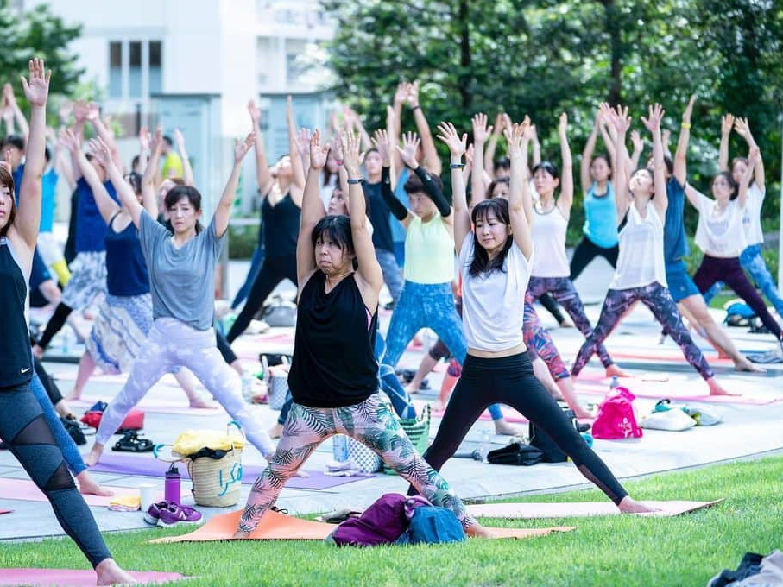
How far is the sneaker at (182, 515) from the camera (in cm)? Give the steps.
Edge pixels: (158, 513), (202, 517)
Real span across the line of sight ≈ 25.3 cm
Span in the image = √((202 − 158)² + (517 − 513)²) = 44 px
Focal length ≈ 1410 px
Distance = focal length × real span / span in the image = 1410 × 25.3 / 44 = 810.8 cm
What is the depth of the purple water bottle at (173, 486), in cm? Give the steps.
Edge pixels: (173, 463), (172, 503)
Real span across the line of sight ≈ 23.9 cm
Span in the image = √((173 − 172)² + (503 − 463)²) = 40 px
Distance = focal length × real span / span in the image = 1410 × 23.9 / 40 = 842.5 cm
